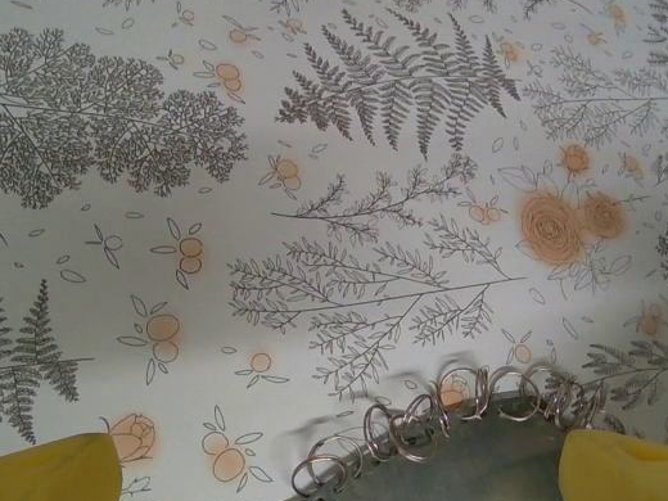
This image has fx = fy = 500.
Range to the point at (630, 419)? 25.6 cm.
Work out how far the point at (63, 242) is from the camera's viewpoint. 20.5 cm.
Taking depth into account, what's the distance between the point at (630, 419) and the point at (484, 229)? 12.4 cm.
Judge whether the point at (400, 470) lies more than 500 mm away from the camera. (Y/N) N.
